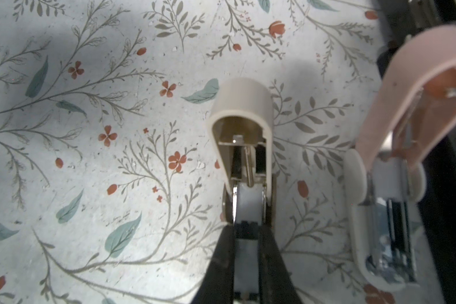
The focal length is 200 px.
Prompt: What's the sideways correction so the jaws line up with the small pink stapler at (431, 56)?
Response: Best guess: 5.4 cm right.

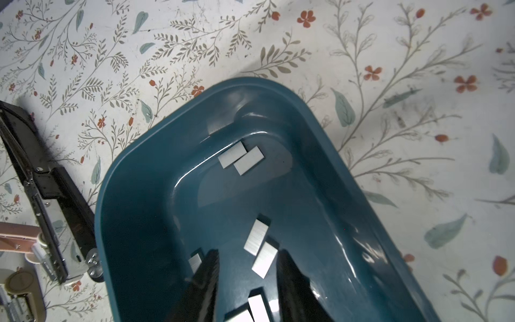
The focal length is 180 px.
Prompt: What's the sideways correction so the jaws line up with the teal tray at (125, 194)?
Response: Best guess: 9.5 cm left.

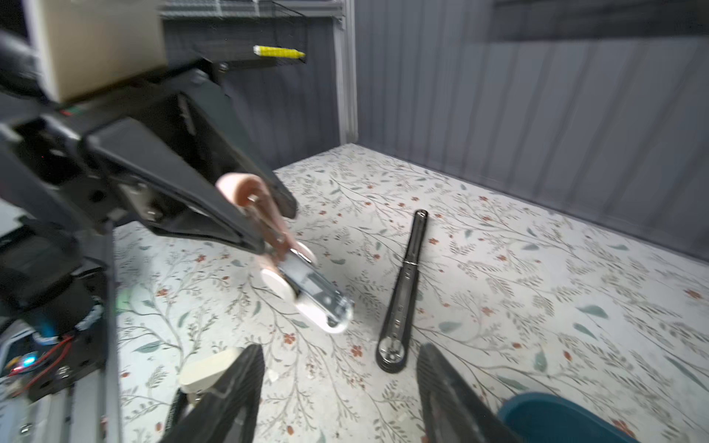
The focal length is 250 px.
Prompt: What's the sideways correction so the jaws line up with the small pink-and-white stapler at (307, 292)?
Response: Best guess: 1.9 cm left.

